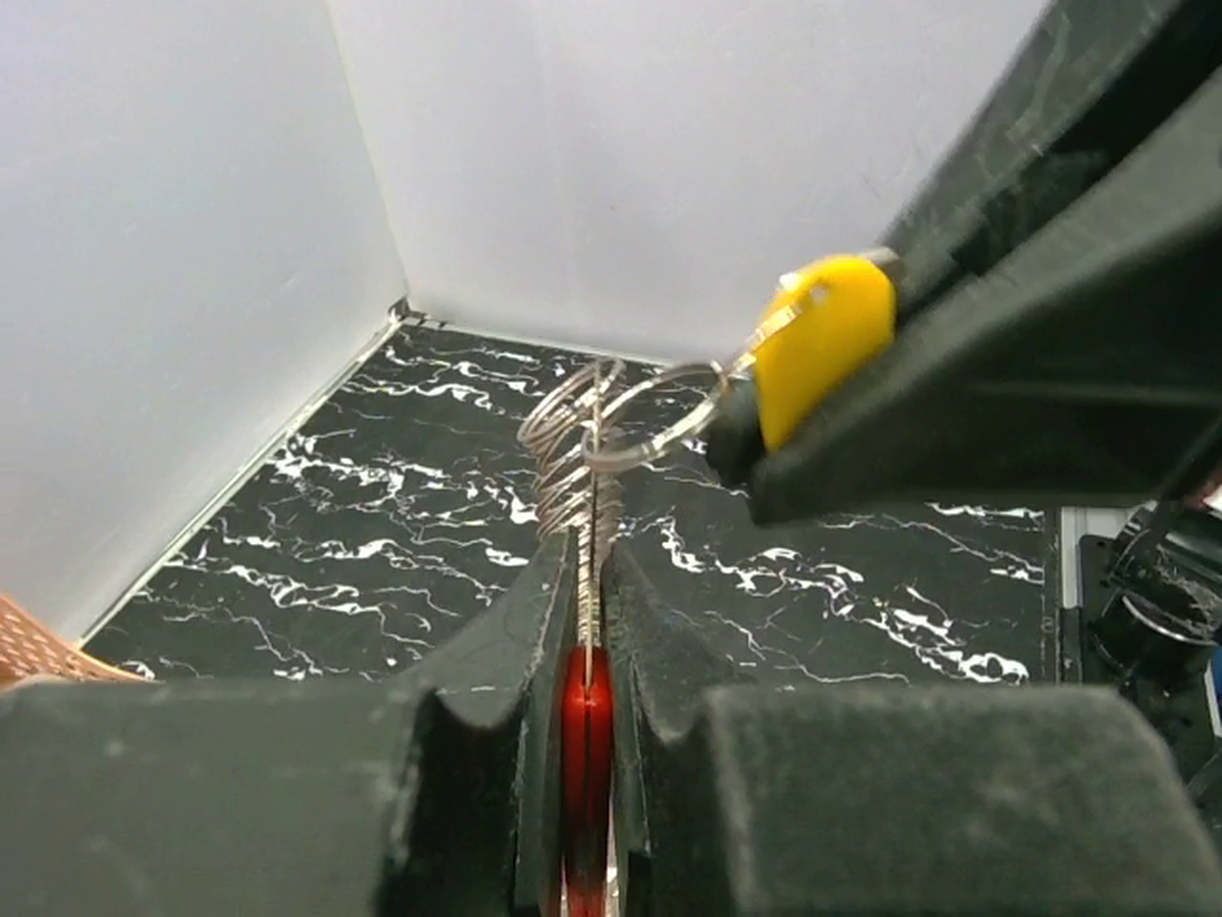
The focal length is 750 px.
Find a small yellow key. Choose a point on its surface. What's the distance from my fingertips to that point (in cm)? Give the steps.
Where the fingertips would meet: at (587, 559), depth ~ 14.9 cm
Small yellow key: at (837, 300), depth ~ 10.0 cm
Forward = object depth - fingertip depth = 10.0 - 14.9 = -4.9 cm
Right of the fingertips ~ 3.4 cm
Down from the fingertips ~ -4.1 cm
Total distance = sqrt(forward**2 + right**2 + down**2) = sqrt((-4.9)**2 + 3.4**2 + (-4.1)**2) = 7.2 cm
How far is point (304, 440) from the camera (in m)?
0.77
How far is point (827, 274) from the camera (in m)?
0.10
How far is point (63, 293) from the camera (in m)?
0.58
